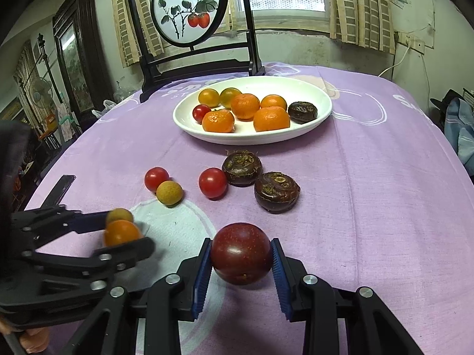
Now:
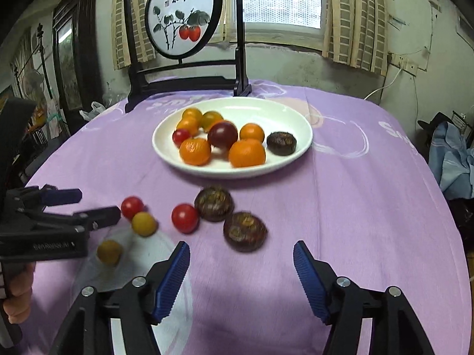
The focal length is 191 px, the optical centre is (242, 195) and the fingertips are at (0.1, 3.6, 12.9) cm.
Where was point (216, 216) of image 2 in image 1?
[246, 178]
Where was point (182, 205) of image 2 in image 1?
[210, 170]
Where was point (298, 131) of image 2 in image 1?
[318, 100]
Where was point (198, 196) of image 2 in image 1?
[225, 161]
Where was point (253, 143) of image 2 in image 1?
[277, 109]
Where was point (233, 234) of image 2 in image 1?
[266, 191]
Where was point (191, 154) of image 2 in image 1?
[214, 124]
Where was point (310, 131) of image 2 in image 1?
[329, 101]
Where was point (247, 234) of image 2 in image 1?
[281, 191]
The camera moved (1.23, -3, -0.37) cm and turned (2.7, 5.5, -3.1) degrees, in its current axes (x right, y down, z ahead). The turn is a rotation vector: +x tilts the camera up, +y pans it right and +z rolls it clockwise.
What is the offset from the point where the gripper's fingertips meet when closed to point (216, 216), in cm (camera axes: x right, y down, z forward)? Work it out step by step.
Match in image 1: (246, 178)
Lens distortion: small
With the camera's turn undone = (246, 178) rotated by (-2.7, -5.5, 3.1) degrees = (228, 187)
Disparity in y = 187 - 216 = -29 px
Pixels from centre = 187 - 195 = -8 px
Depth = (focal length × move down - pixels from centre × move ahead) / disparity = (191 × (-3) - (-8) × (-0.37)) / (-29) = (-573 - 2.96) / (-29) = -575.96 / (-29) = 19.9 cm
Right of the camera = (x - centre x) × depth / focal length = (216 - 242) × 19.9 / 191 = -2.7 cm
Down from the camera = (y - centre y) × depth / focal length = (216 - 195) × 19.9 / 191 = 2.2 cm
From the fingertips = (right, down, depth) - fingertips = (-2.7, 2.2, 19.9) - (0.1, 3.6, 12.9) = (-2.8, -1.4, 7.0) cm
Between the fingers? no
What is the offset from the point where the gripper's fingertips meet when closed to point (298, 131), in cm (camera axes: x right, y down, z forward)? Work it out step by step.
Match in image 1: (318, 100)
Lens distortion: too large to triangulate
Depth ≈ 29.8 cm
Right of the camera ≈ 9.5 cm
Down from the camera ≈ -10.8 cm
From the fingertips = (right, down, depth) - fingertips = (9.5, -10.8, 29.8) - (0.1, 3.6, 12.9) = (9.4, -14.4, 16.9) cm
Between the fingers? no
